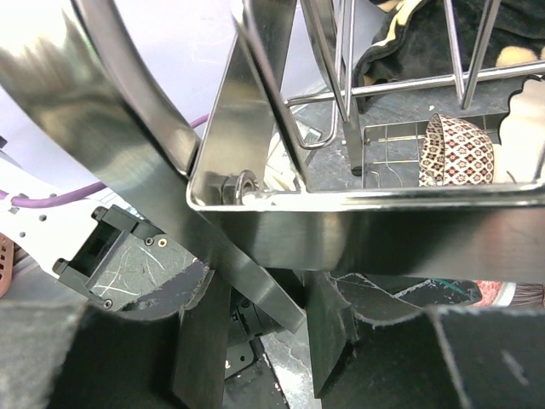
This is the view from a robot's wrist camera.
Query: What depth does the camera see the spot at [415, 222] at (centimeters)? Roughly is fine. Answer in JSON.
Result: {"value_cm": 7}
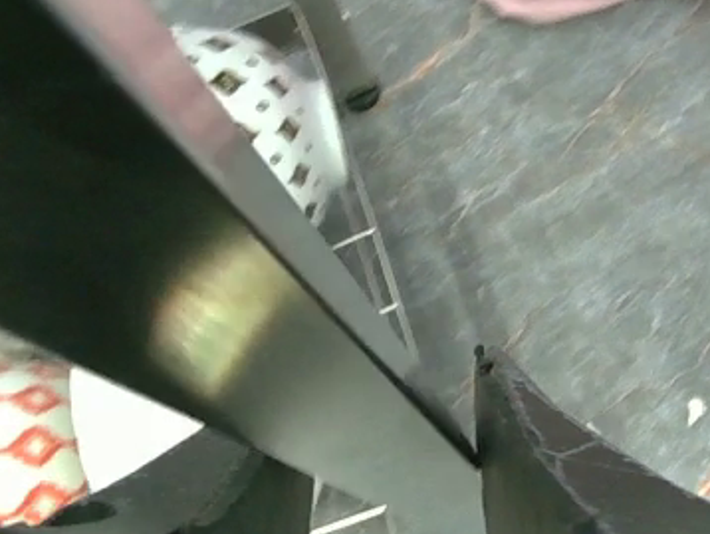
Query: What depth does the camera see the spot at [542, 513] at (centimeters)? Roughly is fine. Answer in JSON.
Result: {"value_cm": 8}
